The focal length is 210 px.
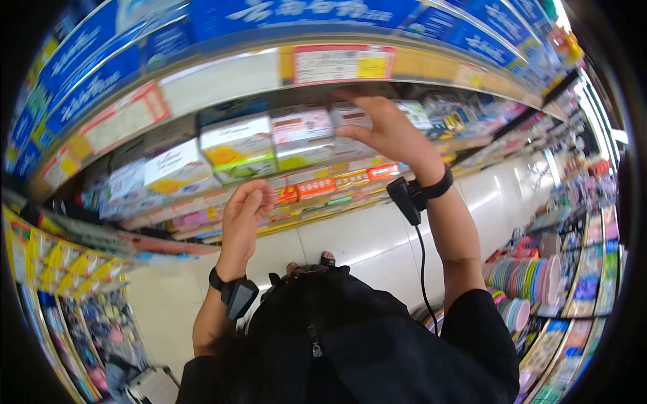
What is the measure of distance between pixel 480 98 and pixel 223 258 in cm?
62.2

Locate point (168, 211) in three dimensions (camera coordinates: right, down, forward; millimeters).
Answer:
(-307, 28, 349)

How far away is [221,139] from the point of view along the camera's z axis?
245 mm

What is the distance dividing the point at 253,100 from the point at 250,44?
168mm

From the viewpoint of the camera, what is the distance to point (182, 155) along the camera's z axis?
237 mm

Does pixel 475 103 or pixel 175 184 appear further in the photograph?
pixel 475 103

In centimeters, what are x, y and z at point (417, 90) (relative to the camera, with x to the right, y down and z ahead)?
(20.1, -21.6, 33.7)

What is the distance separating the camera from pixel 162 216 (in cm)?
35.2

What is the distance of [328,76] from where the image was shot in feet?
0.517

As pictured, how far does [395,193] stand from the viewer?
10.95 inches

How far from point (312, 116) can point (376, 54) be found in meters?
0.168

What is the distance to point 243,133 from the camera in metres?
0.252

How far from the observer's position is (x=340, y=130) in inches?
10.62

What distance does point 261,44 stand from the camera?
117 mm

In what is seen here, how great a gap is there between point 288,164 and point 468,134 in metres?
0.501

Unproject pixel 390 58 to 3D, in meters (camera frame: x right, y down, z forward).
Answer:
(0.069, -0.131, 0.152)

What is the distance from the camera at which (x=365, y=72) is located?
0.531 feet

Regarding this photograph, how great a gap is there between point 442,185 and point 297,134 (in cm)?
22.1

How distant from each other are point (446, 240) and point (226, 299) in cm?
35.6

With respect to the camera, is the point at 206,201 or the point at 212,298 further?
the point at 206,201
